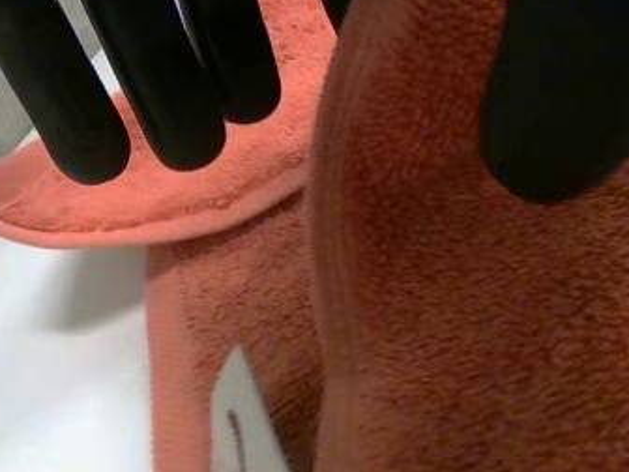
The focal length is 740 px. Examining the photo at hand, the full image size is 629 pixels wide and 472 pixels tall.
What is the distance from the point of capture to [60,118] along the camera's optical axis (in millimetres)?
126

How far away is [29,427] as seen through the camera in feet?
0.744

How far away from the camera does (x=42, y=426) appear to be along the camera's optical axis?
0.727 ft

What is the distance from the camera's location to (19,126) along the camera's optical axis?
21.64 inches

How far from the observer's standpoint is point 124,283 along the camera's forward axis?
25.1cm

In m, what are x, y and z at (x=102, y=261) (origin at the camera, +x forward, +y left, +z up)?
(0.277, 0.080, -0.009)

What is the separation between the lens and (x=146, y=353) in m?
0.211

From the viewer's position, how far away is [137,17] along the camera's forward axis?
128 mm

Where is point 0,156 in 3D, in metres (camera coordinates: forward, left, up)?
(0.539, 0.234, 0.059)

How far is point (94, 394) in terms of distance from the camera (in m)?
0.214

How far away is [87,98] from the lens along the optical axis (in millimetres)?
127

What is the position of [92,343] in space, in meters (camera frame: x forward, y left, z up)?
(0.237, 0.071, -0.034)
